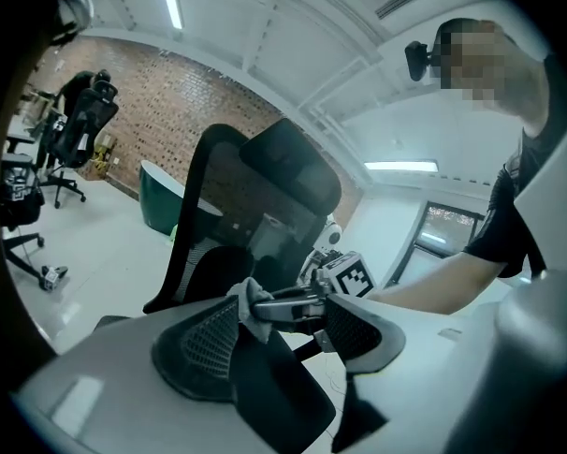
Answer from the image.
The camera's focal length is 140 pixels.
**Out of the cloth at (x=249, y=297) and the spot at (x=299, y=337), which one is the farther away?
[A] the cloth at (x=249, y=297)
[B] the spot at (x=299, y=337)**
[B] the spot at (x=299, y=337)

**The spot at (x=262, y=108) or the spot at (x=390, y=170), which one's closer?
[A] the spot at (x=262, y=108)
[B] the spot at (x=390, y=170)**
[A] the spot at (x=262, y=108)

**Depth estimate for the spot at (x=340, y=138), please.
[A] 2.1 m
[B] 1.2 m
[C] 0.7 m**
[A] 2.1 m

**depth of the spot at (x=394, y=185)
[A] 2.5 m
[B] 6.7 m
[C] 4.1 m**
[A] 2.5 m

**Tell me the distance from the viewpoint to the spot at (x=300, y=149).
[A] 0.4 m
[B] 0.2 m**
[A] 0.4 m

